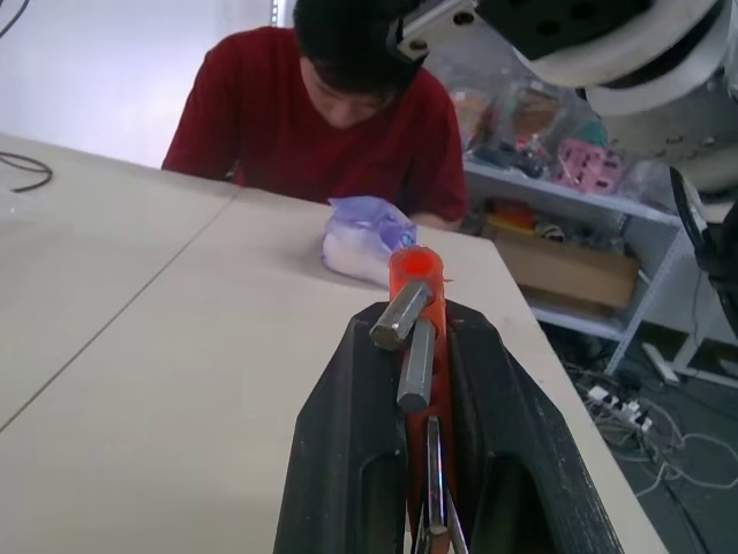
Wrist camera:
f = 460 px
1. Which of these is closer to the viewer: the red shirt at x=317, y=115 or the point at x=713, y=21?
the point at x=713, y=21
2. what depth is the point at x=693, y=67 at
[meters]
0.144 meters
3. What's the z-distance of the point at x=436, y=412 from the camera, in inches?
2.8 inches
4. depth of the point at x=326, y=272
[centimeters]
48.6 centimeters
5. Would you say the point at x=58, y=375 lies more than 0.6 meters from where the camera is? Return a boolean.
false
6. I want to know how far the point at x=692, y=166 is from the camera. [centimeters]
19.7 centimeters
